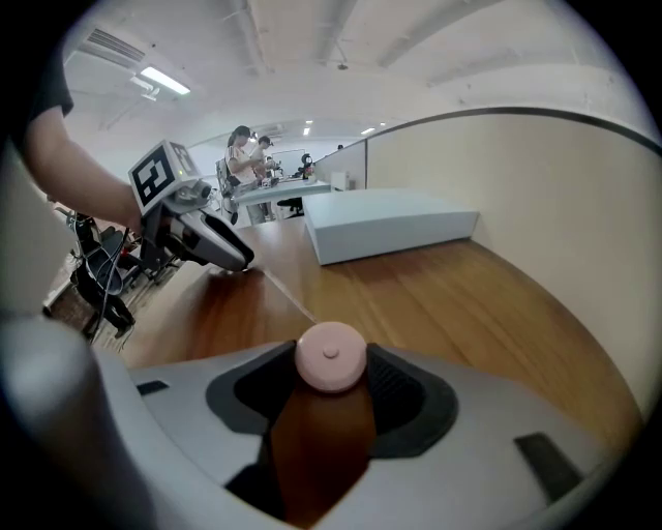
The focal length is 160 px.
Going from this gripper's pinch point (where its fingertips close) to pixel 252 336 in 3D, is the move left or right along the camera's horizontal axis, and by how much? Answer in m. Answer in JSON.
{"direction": "left", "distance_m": 0.068}

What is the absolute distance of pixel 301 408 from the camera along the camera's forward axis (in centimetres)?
8.1

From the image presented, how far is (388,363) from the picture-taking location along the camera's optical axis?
0.069 m

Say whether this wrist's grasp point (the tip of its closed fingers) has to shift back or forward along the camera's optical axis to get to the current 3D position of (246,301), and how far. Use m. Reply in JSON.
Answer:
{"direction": "forward", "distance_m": 0.060}

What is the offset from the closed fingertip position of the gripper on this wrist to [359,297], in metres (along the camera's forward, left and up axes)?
(0.057, -0.035, 0.019)

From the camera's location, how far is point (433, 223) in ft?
0.728

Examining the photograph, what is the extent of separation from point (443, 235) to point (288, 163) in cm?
465.1

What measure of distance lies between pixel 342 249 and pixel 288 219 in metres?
0.289

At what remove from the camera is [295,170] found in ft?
12.521

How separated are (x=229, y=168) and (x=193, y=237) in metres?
1.684

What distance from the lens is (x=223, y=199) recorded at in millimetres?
1449

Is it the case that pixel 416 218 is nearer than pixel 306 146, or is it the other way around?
pixel 416 218

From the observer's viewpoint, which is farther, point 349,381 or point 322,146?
point 322,146

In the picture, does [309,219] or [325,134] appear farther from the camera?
[325,134]

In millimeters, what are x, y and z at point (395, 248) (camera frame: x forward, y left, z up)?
(232, -96, 26)

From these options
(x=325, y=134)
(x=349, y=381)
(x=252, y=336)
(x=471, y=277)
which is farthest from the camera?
(x=325, y=134)

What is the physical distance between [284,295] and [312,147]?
4642 millimetres

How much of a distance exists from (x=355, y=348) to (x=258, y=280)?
0.529 ft

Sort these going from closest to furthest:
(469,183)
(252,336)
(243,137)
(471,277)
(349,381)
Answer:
1. (349,381)
2. (252,336)
3. (471,277)
4. (469,183)
5. (243,137)

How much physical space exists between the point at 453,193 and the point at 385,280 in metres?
0.293

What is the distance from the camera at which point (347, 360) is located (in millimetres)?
89

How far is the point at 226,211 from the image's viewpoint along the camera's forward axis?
1494 mm

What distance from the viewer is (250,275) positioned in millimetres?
210

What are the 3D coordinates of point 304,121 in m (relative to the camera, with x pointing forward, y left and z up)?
(3.088, 0.737, 3.662)

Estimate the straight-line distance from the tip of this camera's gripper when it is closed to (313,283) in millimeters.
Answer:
90

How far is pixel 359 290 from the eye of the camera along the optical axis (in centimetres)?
17.3

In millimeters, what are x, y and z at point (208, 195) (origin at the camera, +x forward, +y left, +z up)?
(184, 187, 105)
